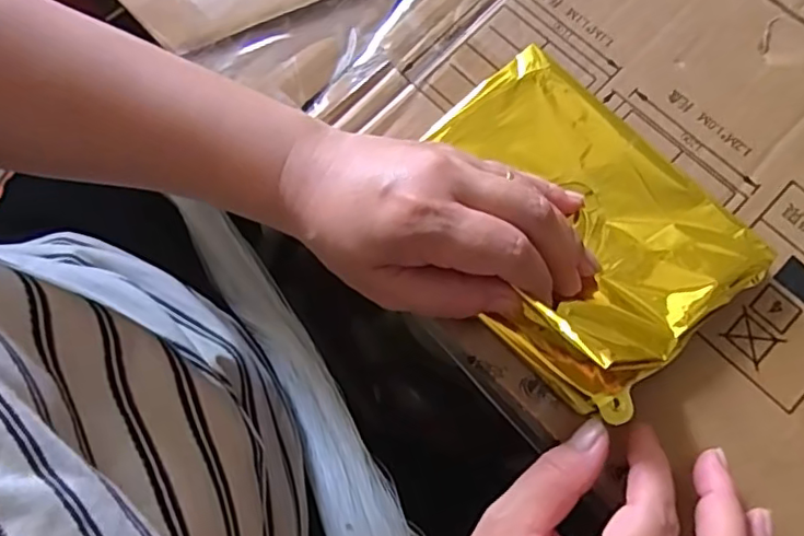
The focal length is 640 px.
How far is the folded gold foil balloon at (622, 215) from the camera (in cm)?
30.2
